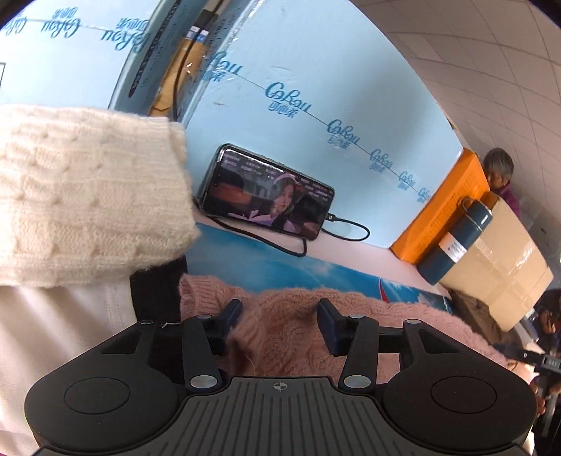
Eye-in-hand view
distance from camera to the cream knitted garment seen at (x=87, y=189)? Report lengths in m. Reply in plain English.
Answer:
The cream knitted garment seen at (x=87, y=189) lies at roughly 0.085 m from the camera.
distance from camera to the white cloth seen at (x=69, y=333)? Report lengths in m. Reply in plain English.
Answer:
The white cloth seen at (x=69, y=333) lies at roughly 0.078 m from the camera.
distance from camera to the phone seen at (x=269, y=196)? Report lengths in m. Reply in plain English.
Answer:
The phone seen at (x=269, y=196) lies at roughly 0.283 m from the camera.
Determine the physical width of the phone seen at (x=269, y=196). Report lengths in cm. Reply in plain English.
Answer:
The real width of the phone seen at (x=269, y=196) is roughly 7.1 cm.
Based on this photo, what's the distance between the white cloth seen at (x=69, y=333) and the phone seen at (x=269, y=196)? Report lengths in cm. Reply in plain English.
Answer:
Between the white cloth seen at (x=69, y=333) and the phone seen at (x=269, y=196), the distance is 23.6 cm.
